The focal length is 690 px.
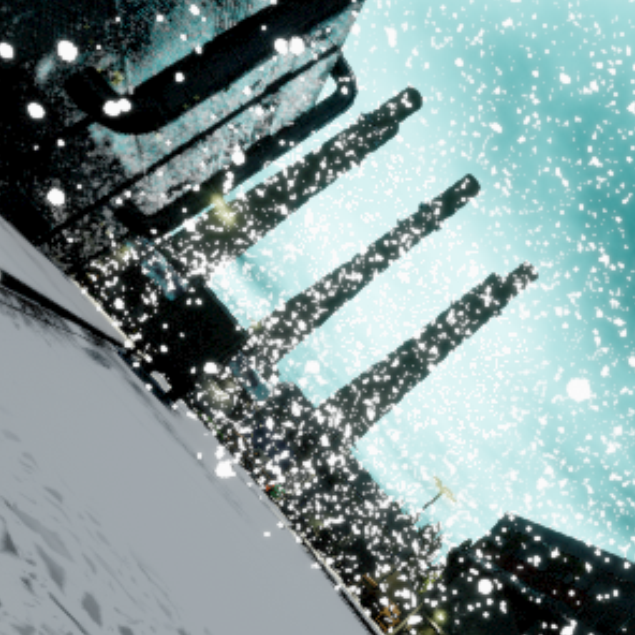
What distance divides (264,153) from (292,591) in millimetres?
24082

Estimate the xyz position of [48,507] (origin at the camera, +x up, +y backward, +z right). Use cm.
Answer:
(-113, -420, -151)

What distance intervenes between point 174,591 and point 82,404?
4.17 metres

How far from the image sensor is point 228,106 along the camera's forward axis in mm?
29773

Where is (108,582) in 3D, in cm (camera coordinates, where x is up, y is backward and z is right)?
(-151, -395, -115)

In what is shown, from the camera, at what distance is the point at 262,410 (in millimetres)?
78620

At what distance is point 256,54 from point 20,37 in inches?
233

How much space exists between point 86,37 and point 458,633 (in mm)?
30843

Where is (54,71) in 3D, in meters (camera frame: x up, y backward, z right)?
(5.42, -18.42, -5.79)

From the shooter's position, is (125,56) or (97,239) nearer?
(125,56)

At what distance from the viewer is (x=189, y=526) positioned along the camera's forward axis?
8395mm

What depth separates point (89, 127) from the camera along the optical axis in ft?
72.2

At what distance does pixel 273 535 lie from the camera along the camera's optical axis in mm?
22933

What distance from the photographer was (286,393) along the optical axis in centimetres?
7924

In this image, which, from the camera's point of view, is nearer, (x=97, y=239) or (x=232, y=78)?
(x=232, y=78)

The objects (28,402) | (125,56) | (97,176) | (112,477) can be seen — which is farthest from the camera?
(97,176)

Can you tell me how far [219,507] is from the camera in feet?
45.4

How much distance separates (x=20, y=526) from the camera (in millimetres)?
3561

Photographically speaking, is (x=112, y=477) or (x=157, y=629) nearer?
(x=157, y=629)

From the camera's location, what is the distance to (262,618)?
7.49 m

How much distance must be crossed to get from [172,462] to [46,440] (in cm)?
738

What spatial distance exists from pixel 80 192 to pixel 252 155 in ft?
28.9

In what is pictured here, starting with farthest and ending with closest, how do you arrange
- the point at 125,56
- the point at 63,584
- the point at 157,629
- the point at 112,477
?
1. the point at 125,56
2. the point at 112,477
3. the point at 157,629
4. the point at 63,584
